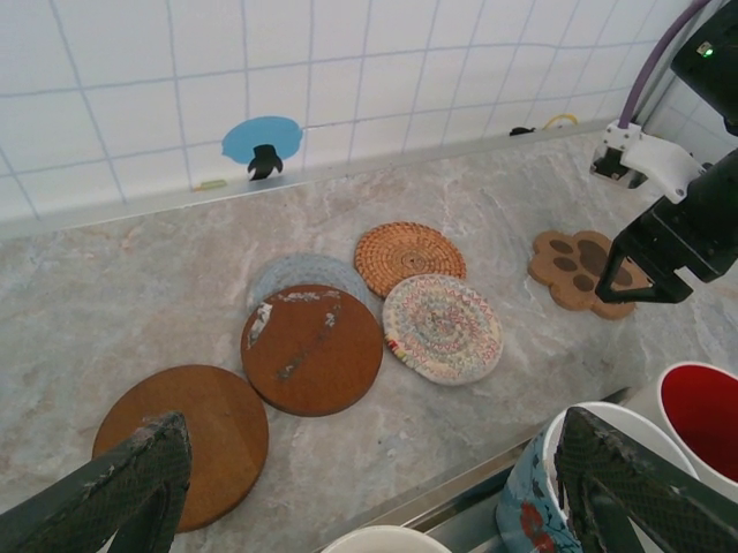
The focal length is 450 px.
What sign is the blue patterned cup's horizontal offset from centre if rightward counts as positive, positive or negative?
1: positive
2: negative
1: positive
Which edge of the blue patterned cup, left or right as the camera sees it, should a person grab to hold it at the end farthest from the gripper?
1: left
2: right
2: right
